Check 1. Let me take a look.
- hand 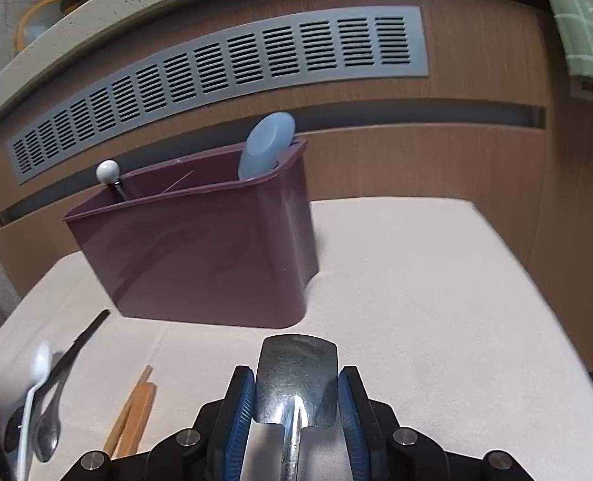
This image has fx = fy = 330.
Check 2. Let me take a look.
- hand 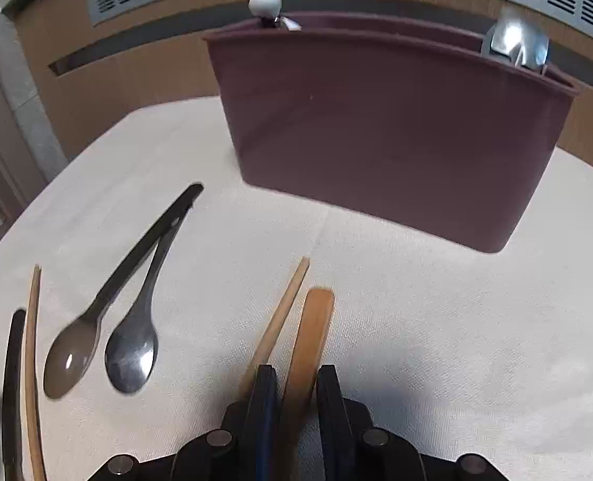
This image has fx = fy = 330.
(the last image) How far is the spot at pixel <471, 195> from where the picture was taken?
14 centimeters
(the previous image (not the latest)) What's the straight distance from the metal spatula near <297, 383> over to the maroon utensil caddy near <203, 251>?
10 centimeters
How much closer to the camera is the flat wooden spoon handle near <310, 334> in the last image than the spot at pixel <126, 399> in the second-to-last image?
4 centimeters
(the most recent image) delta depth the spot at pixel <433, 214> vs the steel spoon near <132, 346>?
3 centimeters
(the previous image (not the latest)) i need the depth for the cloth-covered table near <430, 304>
20 centimeters
